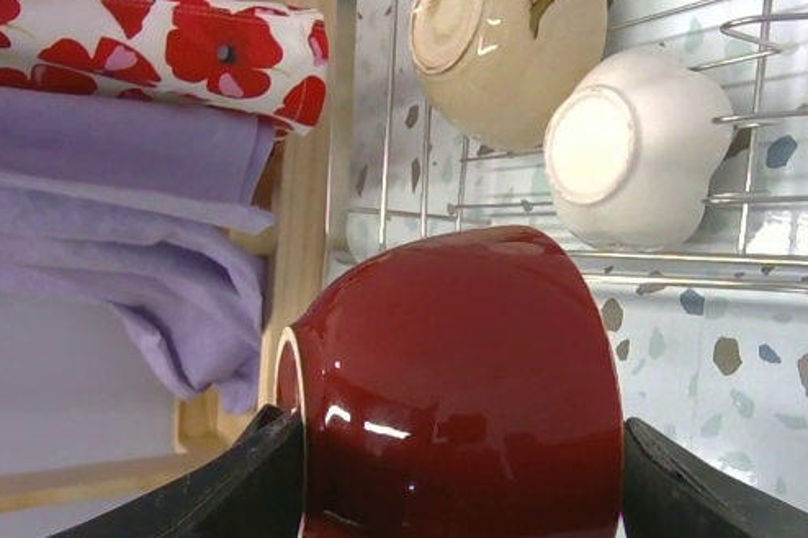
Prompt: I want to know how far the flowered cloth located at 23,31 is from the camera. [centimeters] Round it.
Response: The camera sees the flowered cloth located at 23,31 at a depth of 30 cm.

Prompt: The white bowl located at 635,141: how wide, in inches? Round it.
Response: Measured across, the white bowl located at 635,141 comes to 3 in.

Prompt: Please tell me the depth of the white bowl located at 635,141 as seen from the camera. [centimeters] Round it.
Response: The camera sees the white bowl located at 635,141 at a depth of 28 cm.

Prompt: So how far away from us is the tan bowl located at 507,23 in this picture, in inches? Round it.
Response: The tan bowl located at 507,23 appears at a camera distance of 12 in.

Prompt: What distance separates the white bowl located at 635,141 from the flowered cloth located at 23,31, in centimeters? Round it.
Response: The segment joining the white bowl located at 635,141 and the flowered cloth located at 23,31 has a length of 29 cm.

